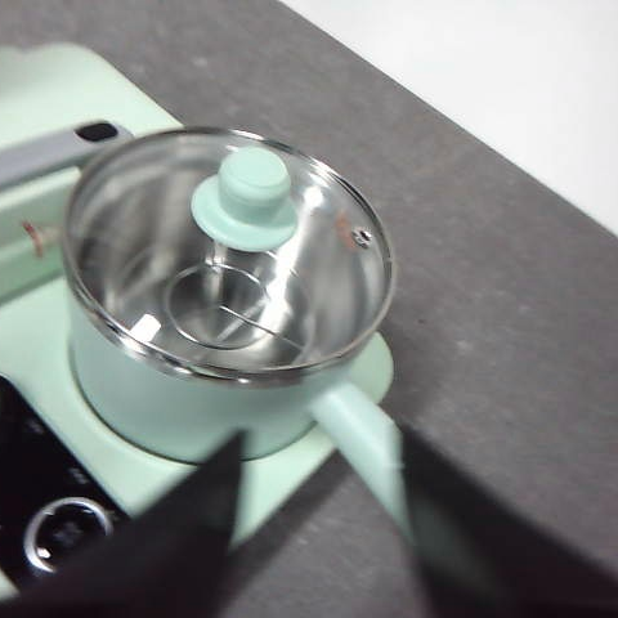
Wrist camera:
Would the mint-green knob remain out ahead of the end effector after it moves 20 cm forward? Yes or no?
No
Gripper aimed at the mint-green knob, within 3 cm? Yes or no?
No
